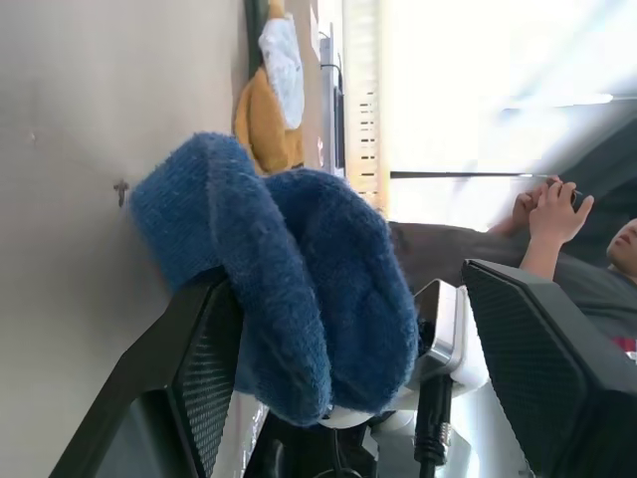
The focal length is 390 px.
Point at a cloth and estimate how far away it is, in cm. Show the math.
Pixel: (209, 189)
Edges: (201, 134), (378, 410)
Apparent size = √((378 − 201)² + (410 − 134)²) = 328 px
Physical size ≈ 8.5 cm
Distance from the camera = focal length × physical size ÷ apparent size = 390 × 8.5 ÷ 328 = 10.1 cm
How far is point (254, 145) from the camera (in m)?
0.243
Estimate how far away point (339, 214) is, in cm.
9.4
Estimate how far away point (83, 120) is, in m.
0.104
